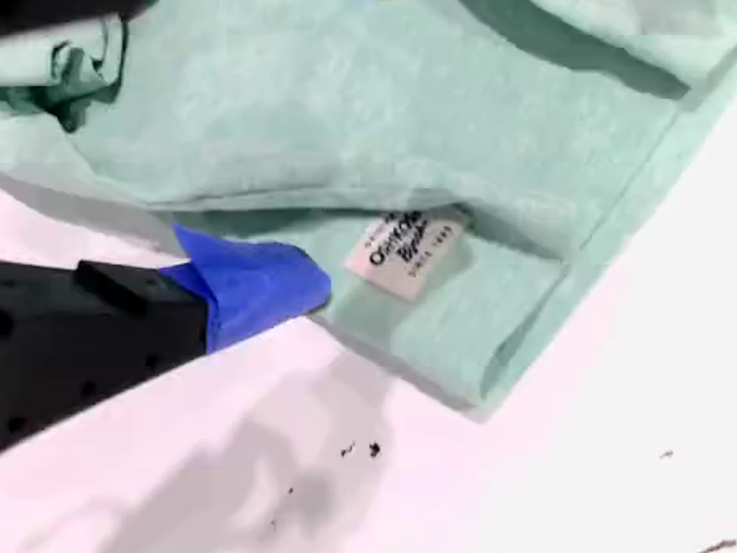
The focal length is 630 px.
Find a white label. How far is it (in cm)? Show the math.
Position in the image: (409, 251)
Edge pixels: (375, 286), (436, 209)
Size in pixels = sqrt((436 - 375)^2 + (286 - 209)^2) = 98 px
True size: about 1.9 cm
Distance = focal length * true size / size in pixels = 630 * 1.9 / 98 = 12.2 cm
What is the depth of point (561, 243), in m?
0.114
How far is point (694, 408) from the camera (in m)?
0.105
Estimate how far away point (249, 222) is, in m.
0.138
